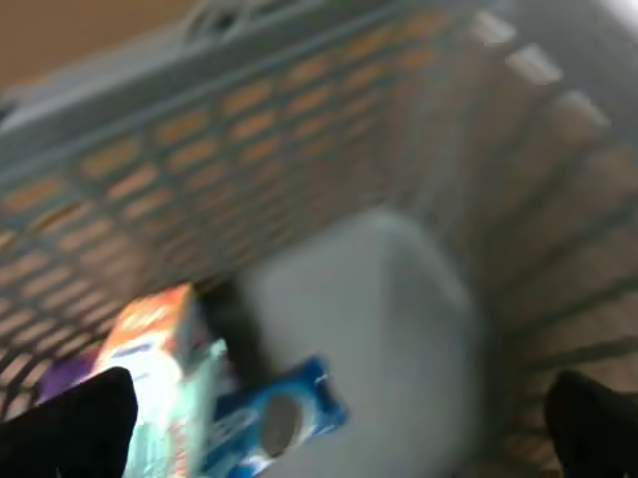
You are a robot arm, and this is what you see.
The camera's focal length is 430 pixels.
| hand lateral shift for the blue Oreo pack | 0.046 m to the left |
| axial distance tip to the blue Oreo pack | 0.147 m |
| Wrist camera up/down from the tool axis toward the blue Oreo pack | down |
